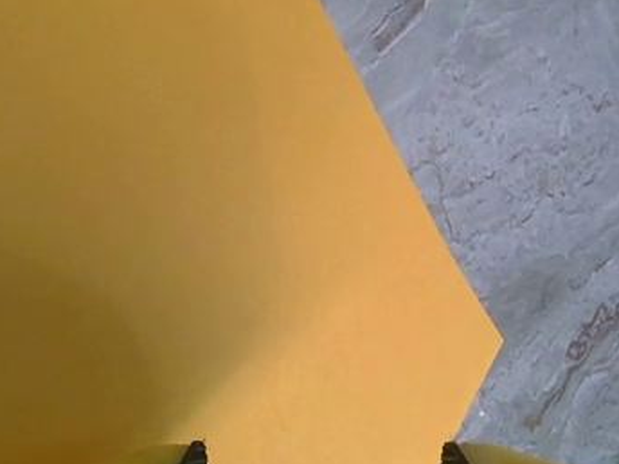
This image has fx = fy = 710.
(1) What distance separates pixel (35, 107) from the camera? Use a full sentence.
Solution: Pixel (35, 107) lies at roughly 8.3 cm from the camera.
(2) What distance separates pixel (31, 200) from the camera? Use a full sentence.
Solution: Pixel (31, 200) lies at roughly 8.5 cm from the camera.
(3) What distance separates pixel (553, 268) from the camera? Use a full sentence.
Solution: Pixel (553, 268) lies at roughly 18.6 cm from the camera.
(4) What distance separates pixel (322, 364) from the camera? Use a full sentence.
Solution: Pixel (322, 364) lies at roughly 12.6 cm from the camera.
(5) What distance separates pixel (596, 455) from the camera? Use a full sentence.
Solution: Pixel (596, 455) lies at roughly 22.2 cm from the camera.
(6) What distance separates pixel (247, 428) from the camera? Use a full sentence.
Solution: Pixel (247, 428) lies at roughly 11.6 cm from the camera.
